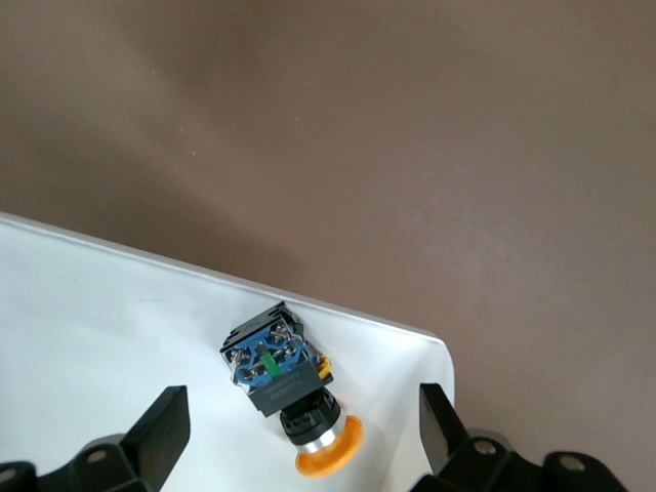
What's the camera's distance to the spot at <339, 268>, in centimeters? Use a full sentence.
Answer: The distance between the lens and the spot at <339, 268> is 42.5 centimeters.
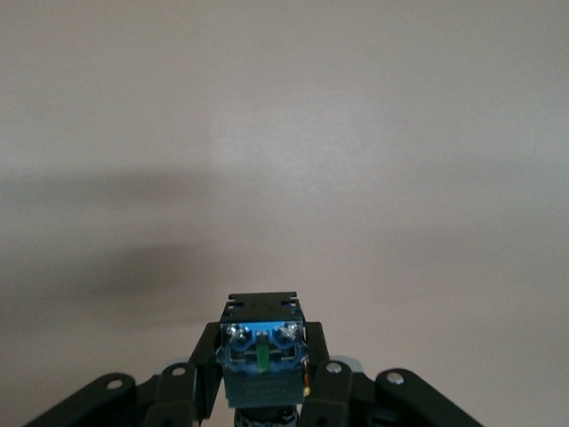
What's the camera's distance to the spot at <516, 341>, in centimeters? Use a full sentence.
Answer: The distance between the lens and the spot at <516, 341> is 43.1 centimeters.
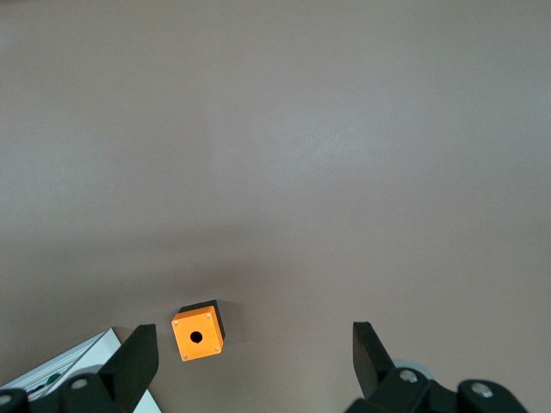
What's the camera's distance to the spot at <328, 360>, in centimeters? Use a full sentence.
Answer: The distance between the lens and the spot at <328, 360> is 65.3 centimeters.
